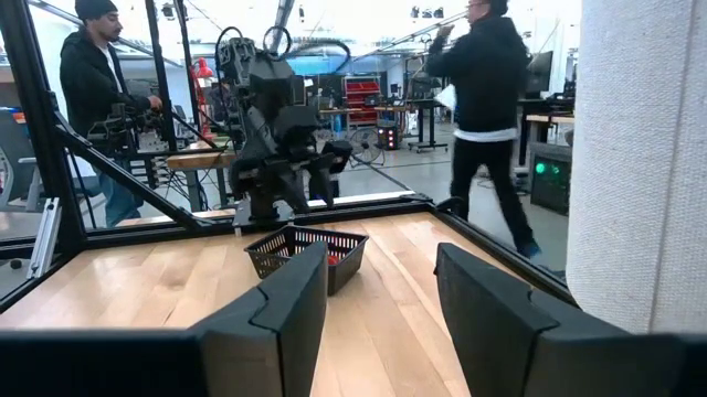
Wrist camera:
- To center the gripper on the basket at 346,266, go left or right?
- Left.
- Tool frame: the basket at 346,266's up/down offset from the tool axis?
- 0.212 m down.
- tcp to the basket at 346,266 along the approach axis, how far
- About 0.345 m.
